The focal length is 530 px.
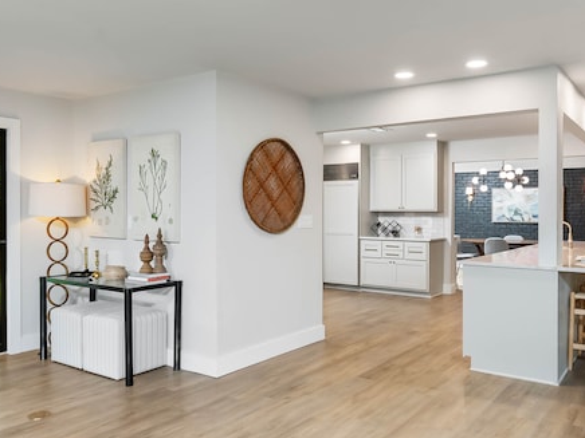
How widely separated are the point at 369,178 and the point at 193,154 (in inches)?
178

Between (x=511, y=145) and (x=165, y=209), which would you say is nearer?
(x=165, y=209)

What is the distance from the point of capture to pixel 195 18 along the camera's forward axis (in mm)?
2967

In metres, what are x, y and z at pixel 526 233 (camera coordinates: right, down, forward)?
(4.70, 0.30, 10.28)

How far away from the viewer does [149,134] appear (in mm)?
4556

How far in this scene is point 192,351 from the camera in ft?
13.9

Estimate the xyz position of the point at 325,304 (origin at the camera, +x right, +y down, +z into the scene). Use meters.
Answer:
(0.44, 1.14, 7.05)

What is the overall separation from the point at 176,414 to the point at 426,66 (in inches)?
113

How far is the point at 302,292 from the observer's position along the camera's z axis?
16.0 feet

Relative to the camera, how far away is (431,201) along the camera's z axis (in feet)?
25.3

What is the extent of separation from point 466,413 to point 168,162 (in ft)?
9.47

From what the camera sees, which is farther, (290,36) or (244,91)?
(244,91)

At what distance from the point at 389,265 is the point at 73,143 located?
4.51 meters

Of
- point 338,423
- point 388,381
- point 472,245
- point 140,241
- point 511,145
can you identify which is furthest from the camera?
point 472,245

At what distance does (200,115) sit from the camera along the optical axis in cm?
419

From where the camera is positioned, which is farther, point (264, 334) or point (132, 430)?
point (264, 334)

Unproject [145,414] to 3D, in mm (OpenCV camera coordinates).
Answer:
(-886, 1194, 3342)

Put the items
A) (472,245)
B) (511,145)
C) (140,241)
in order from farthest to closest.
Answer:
(472,245)
(511,145)
(140,241)

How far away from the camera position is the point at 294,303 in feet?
15.7

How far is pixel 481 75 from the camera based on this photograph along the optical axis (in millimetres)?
3970

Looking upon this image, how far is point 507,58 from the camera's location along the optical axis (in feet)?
11.5

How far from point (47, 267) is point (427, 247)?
471 centimetres

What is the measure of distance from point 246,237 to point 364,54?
5.60 feet
